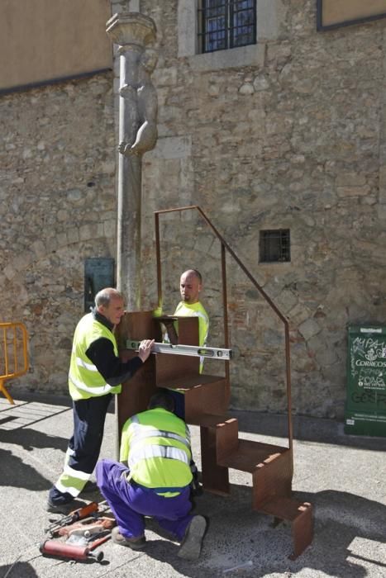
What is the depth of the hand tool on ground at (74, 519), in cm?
361.3
